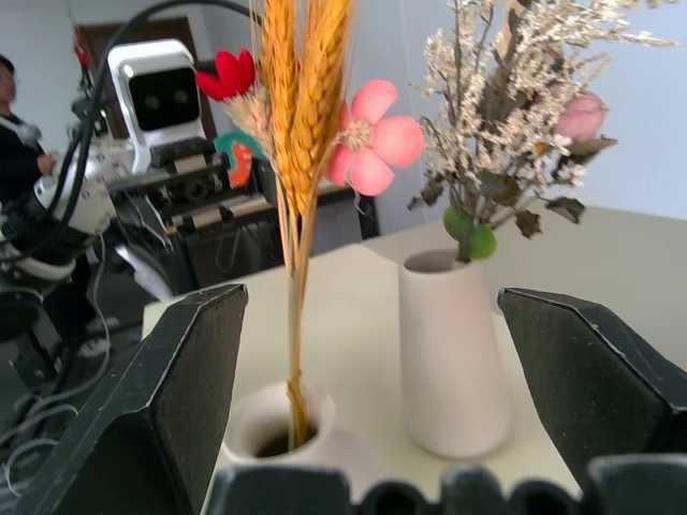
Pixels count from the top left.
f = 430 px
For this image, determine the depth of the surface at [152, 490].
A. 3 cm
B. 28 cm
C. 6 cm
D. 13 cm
C. 6 cm
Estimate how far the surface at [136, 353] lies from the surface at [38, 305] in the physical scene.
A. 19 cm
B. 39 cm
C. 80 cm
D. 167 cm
B. 39 cm
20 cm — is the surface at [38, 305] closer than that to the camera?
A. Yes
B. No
B. No
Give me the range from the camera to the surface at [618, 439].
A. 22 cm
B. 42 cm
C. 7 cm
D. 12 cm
C. 7 cm
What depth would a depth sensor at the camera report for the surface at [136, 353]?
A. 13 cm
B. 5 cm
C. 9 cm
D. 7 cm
D. 7 cm
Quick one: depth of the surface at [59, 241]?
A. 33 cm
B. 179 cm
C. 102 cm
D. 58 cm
A. 33 cm
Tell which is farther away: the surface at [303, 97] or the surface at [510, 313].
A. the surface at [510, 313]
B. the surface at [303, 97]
B. the surface at [303, 97]
